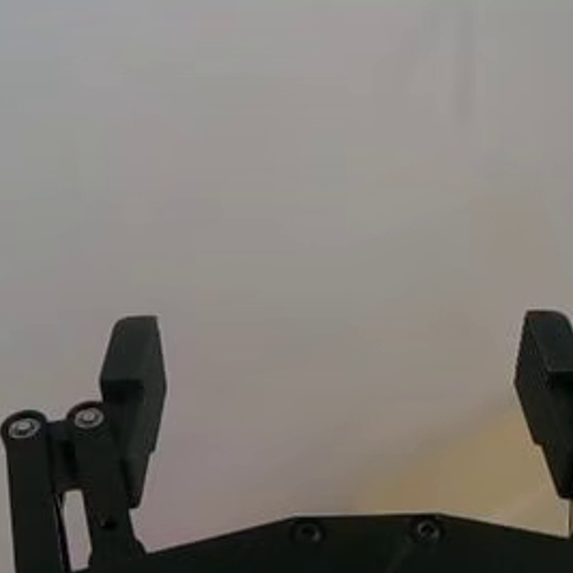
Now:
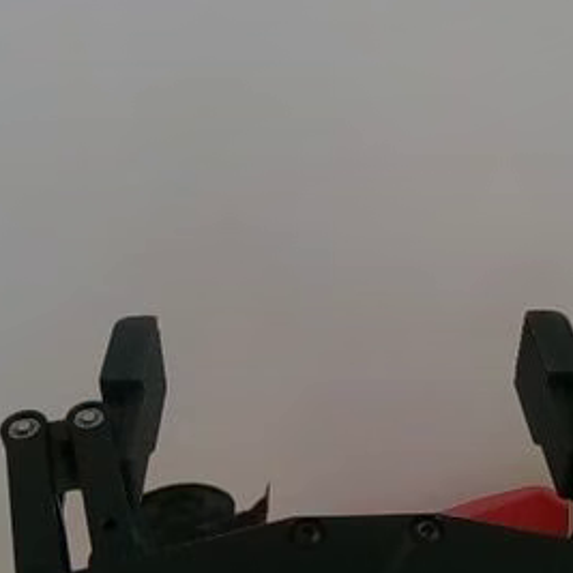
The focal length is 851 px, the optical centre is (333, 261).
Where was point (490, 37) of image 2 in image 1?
[266, 36]
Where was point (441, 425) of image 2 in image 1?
[237, 466]
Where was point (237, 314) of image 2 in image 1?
out of view
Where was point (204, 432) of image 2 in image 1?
out of view
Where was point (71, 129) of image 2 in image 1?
out of view
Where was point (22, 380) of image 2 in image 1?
out of view
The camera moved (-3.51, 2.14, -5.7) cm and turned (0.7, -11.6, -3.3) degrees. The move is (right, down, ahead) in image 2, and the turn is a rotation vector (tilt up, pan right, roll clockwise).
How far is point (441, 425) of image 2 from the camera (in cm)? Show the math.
Same point in image 1: (237, 466)
Lens distortion: small
Without the rotation = (237, 466) rotated by (-0.7, 11.6, 3.3) degrees = (398, 475)
Disparity in y = 475 − 425 = 50 px
Pixels from centre = 475 − 261 = 214 px
Depth = (focal length × move down − pixels from centre × move ahead) / disparity = (851 × 2.14 − 214 × (-5.7)) / 50 = (1821.14 − (-1219.8)) / 50 = 3040.94 / 50 = 60.8 cm
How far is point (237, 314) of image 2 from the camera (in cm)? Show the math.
Same point in image 1: out of view, so can't triangulate
Estimated depth ≈ 51.9 cm
